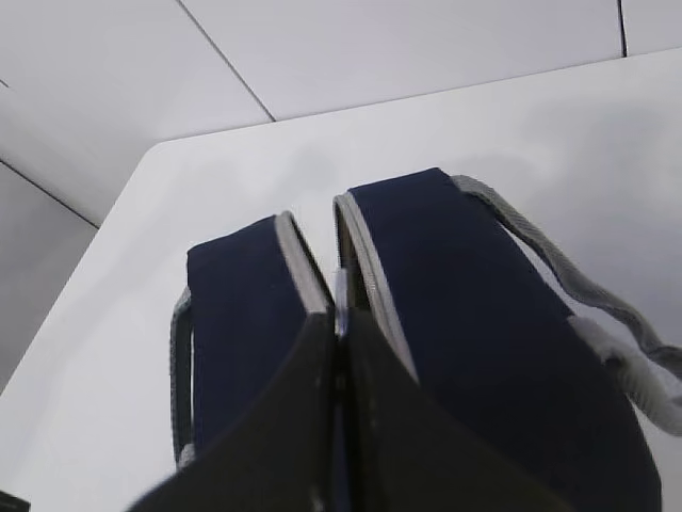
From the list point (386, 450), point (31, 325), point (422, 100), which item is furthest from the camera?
point (31, 325)

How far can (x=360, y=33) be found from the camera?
21.29 inches

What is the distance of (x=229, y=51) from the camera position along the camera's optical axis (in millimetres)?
622

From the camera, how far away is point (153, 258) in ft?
2.169

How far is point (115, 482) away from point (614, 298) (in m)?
0.450

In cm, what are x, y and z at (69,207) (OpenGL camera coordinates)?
(-60.9, 6.6, -117.4)

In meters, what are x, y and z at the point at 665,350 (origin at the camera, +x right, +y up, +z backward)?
(0.197, -0.069, -0.322)

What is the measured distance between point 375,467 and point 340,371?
4.2cm

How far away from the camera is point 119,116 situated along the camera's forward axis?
2.666 feet

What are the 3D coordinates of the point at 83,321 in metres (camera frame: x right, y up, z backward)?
(-0.325, -0.106, -0.659)

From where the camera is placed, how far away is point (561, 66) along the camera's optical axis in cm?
50.0

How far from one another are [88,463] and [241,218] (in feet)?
0.963

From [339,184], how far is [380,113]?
3.95 inches

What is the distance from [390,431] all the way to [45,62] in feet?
2.784

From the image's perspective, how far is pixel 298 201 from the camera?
1.912 ft

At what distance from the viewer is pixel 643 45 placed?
454 millimetres

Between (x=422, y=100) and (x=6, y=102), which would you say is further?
(x=6, y=102)

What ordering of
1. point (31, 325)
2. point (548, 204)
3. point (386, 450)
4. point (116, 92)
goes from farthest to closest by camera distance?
point (31, 325), point (116, 92), point (548, 204), point (386, 450)

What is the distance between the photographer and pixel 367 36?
0.542 metres

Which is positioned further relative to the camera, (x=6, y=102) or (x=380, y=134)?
(x=6, y=102)

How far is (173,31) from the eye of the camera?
0.624 m

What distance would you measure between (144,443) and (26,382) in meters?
0.260

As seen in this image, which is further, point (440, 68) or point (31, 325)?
point (31, 325)
